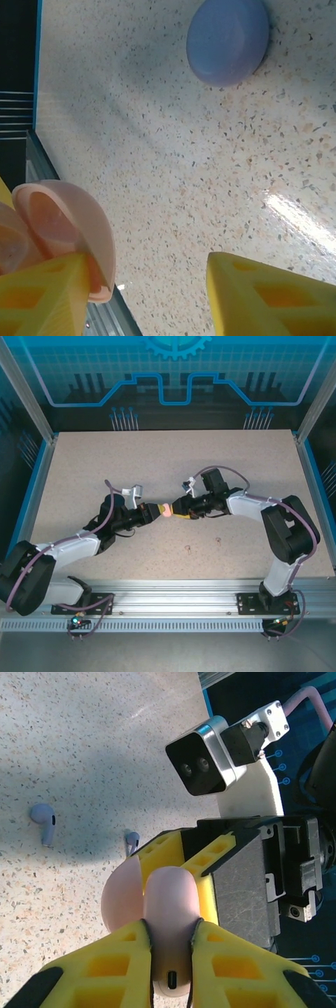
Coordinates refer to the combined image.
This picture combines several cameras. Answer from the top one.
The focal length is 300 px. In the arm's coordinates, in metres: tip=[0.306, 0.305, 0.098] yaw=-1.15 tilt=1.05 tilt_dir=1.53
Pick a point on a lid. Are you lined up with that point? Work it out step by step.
Lid: at (77, 236)
Where the gripper would land if lowered straight down: (147, 266)
Gap right in the image ≈ -0.009 m
Gap up in the image ≈ 0.011 m
Image right, in the arm's axes = (cos(yaw), sin(yaw)) = (cos(-1.15), sin(-1.15)) = (0.408, -0.913)
Image up, in the arm's axes = (-sin(yaw), cos(yaw)) = (0.913, 0.408)
Move = gap right · image right + gap up · image up = -0.009 · (0.408, -0.913) + 0.011 · (0.913, 0.408) = (0.006, 0.013) m
New position = tip + move = (0.306, 0.305) + (0.006, 0.013) = (0.312, 0.318) m
Distance to move = √(0.006² + 0.013²) = 0.014 m
Lined up (within 0.02 m)? 0.014 < 0.02, so yes
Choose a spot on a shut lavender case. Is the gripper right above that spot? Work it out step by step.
Shut lavender case: at (228, 37)
Where the gripper would land if lowered straight down: (147, 266)
Gap right in the image ≈ -0.028 m, after correcting for the viewing angle (in raw pixels, the point is right of the landing spot)
Gap up in the image ≈ 0.089 m
Image right, in the arm's axes = (cos(yaw), sin(yaw)) = (cos(-1.15), sin(-1.15)) = (0.408, -0.913)
Image up, in the arm's axes = (-sin(yaw), cos(yaw)) = (0.913, 0.408)
Move = gap right · image right + gap up · image up = -0.028 · (0.408, -0.913) + 0.089 · (0.913, 0.408) = (0.070, 0.062) m
New position = tip + move = (0.306, 0.305) + (0.070, 0.062) = (0.376, 0.367) m
Distance to move = √(0.070² + 0.062²) = 0.094 m
Lined up (within 0.02 m)? 0.094 ≥ 0.02, so no
